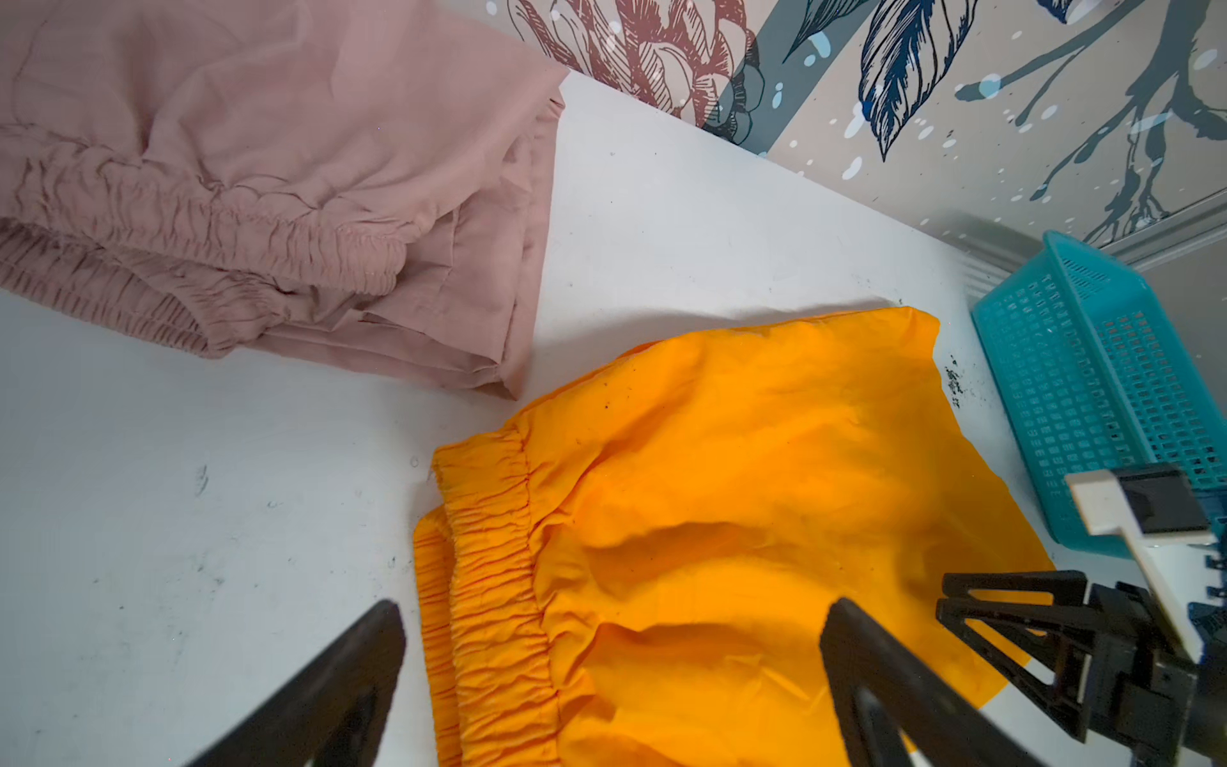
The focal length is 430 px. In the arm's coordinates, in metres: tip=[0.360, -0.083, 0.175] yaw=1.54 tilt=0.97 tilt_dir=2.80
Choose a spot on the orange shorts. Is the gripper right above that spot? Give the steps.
Orange shorts: at (730, 497)
Going straight down, the gripper lands at: (497, 606)
Offset right in the image ~ 0.157 m
Offset up in the image ~ 0.059 m
Image right, in the arm's axes = (cos(yaw), sin(yaw)) = (cos(1.54), sin(1.54)) = (0.031, 1.000)
Image up, in the arm's axes = (-sin(yaw), cos(yaw)) = (-1.000, 0.031)
Move = offset right * image right + offset up * image up = 0.157 * (0.031, 1.000) + 0.059 * (-1.000, 0.031) = (-0.054, 0.159) m
Target = tip + move = (0.360, -0.083) + (-0.054, 0.159) = (0.306, 0.076) m
Length of the move = sqrt((-0.054)**2 + 0.159**2) = 0.168 m
Lined up (within 0.02 m)? 0.168 >= 0.02, so no
